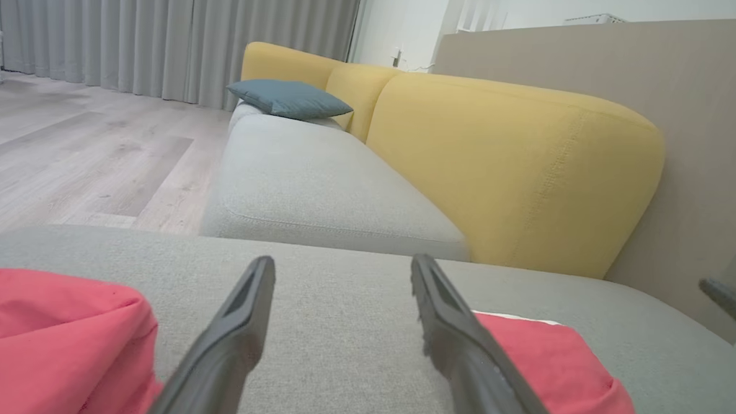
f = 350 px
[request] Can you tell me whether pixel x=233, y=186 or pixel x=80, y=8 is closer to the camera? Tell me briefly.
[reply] Closer: pixel x=233, y=186
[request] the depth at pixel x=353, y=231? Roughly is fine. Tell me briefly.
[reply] The camera is 68 cm from pixel x=353, y=231.
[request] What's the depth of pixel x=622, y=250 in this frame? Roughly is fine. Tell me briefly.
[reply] Maybe 84 cm.
